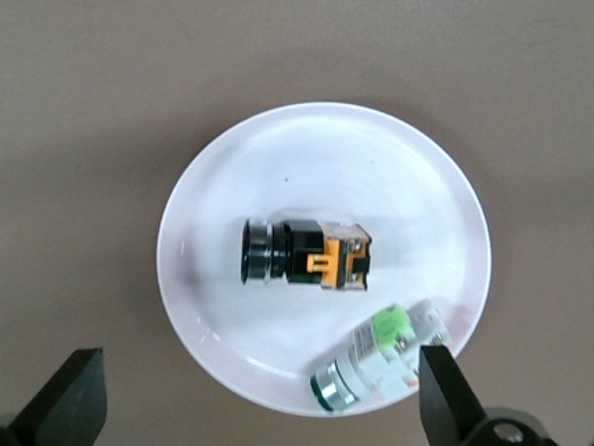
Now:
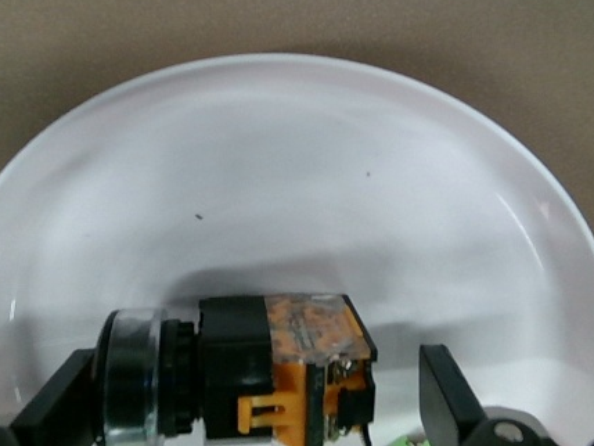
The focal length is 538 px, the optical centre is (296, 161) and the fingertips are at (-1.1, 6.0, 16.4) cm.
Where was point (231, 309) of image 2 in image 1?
[302, 222]
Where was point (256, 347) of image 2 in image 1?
[317, 234]
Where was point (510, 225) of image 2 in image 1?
[441, 190]
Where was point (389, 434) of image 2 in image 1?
[377, 306]
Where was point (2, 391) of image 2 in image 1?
[185, 257]
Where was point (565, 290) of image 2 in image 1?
[465, 223]
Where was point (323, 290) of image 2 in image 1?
[346, 220]
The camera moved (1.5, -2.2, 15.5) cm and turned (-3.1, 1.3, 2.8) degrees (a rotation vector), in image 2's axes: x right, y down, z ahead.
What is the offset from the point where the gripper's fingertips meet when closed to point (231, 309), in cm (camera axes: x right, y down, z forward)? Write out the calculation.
In image 1: (302, 222)
Lens distortion: small
With the camera's turn undone = (302, 222) rotated by (3.1, -1.3, -2.8) degrees = (292, 193)
Shift in y = 193 − 309 = -116 px
Pixels from centre = 193 − 161 = 32 px
Depth = (focal length × move down − pixels from centre × move ahead) ÷ shift = (538 × (-2.2) − 32 × 15.5) ÷ (-116) = (-1183.6 − 496) ÷ (-116) = -1679.6 ÷ (-116) = 14.5 cm
Right of the camera = (x − centre x) × depth ÷ focal length = (231 − 296) × 14.5 ÷ 538 = -1.8 cm
Down from the camera = (y − centre y) × depth ÷ focal length = (309 − 161) × 14.5 ÷ 538 = 4.0 cm
From the fingertips = (right, down, depth) − fingertips = (-1.8, 4.0, 14.5) − (-1.1, 6.0, 16.4) = (-0.7, -2.0, -1.9) cm
Is that point where the fingertips would close? no
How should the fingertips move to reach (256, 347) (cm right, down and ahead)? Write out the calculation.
In image 1: (317, 234)
Lens distortion: small
With the camera's turn undone = (317, 234) rotated by (3.1, -1.3, -2.8) degrees = (308, 204)
Shift in y = 204 − 347 = -143 px
Pixels from centre = 204 − 161 = 43 px
Depth = (focal length × move down − pixels from centre × move ahead) ÷ shift = (538 × (-2.2) − 43 × 15.5) ÷ (-143) = (-1183.6 − 666.5) ÷ (-143) = -1850.1 ÷ (-143) = 12.9 cm
Right of the camera = (x − centre x) × depth ÷ focal length = (256 − 296) × 12.9 ÷ 538 = -1.0 cm
Down from the camera = (y − centre y) × depth ÷ focal length = (347 − 161) × 12.9 ÷ 538 = 4.5 cm
From the fingertips = (right, down, depth) − fingertips = (-1.0, 4.5, 12.9) − (-1.1, 6.0, 16.4) = (0.1, -1.5, -3.5) cm
Is that point where the fingertips would close? no
